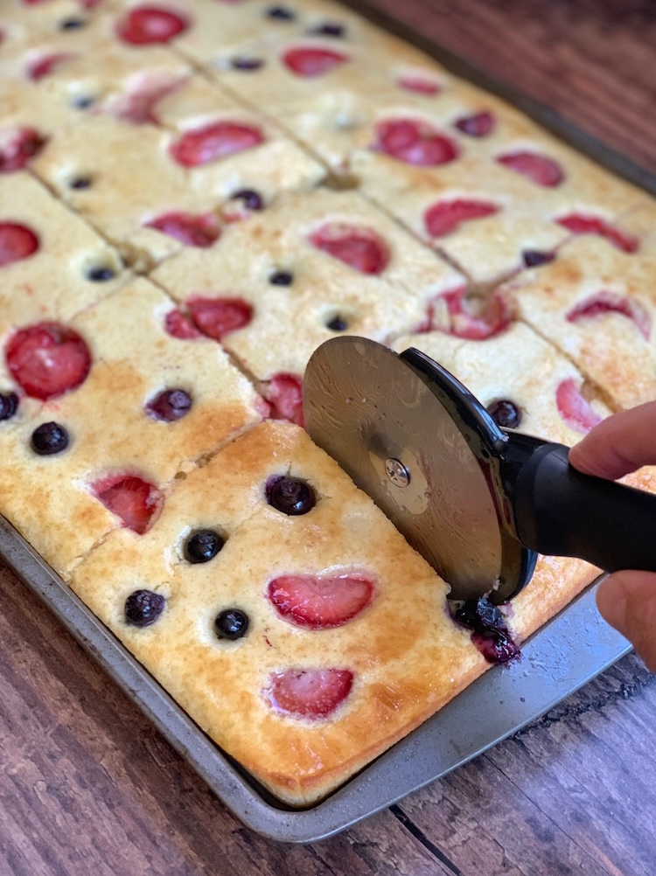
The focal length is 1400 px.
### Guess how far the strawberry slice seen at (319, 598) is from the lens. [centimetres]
44.3 centimetres

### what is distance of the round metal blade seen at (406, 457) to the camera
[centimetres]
43.2 centimetres

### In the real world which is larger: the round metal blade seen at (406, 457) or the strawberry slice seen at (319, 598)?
the round metal blade

